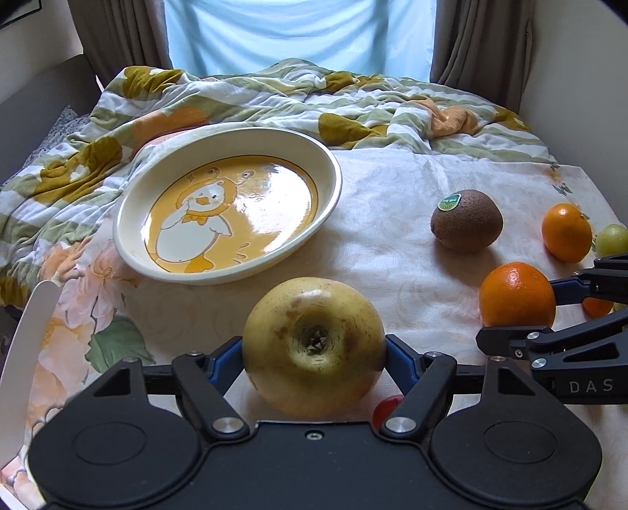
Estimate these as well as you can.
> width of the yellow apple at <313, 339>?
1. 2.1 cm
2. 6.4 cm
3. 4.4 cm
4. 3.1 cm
2
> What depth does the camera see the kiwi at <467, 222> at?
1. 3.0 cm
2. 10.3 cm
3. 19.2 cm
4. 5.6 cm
3
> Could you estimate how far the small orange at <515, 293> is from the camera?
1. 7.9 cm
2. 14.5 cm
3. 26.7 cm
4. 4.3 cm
2
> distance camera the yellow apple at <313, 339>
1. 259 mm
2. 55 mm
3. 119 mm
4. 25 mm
3
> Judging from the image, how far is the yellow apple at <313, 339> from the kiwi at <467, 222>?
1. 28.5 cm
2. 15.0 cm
2
